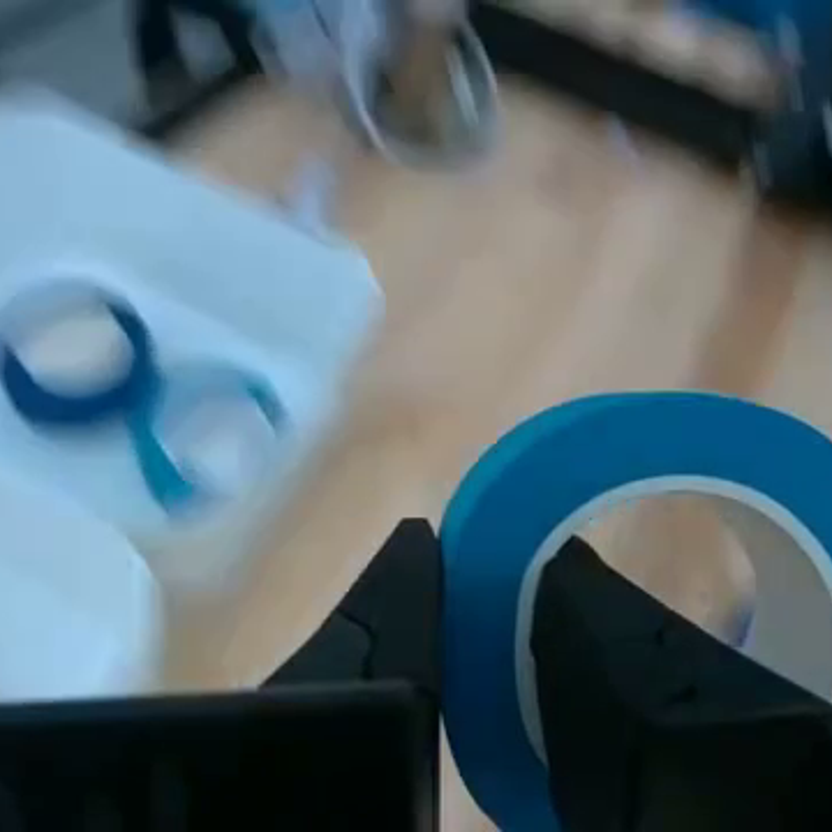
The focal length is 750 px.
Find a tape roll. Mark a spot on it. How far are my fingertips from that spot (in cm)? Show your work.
Where the fingertips would meet: at (497, 554), depth ~ 11.0 cm
Tape roll: at (70, 384), depth ~ 30.0 cm
Forward = object depth - fingertip depth = 30.0 - 11.0 = 19.0 cm
Right of the fingertips ~ -15.4 cm
Down from the fingertips ~ -3.4 cm
Straight-line distance = sqrt(forward**2 + right**2 + down**2) = sqrt(19.0**2 + (-15.4)**2 + (-3.4)**2) = 24.7 cm
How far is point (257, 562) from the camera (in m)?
0.299
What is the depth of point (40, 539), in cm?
21.9
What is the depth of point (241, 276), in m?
0.327
